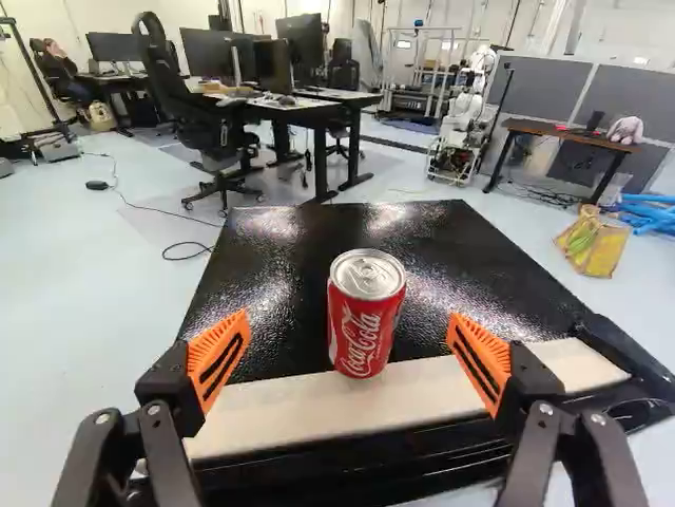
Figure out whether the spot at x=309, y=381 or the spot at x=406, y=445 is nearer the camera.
It's the spot at x=406, y=445.
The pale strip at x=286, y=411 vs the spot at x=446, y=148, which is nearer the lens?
The pale strip at x=286, y=411 is nearer the lens.
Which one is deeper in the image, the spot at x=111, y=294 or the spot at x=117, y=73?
The spot at x=117, y=73, by depth.
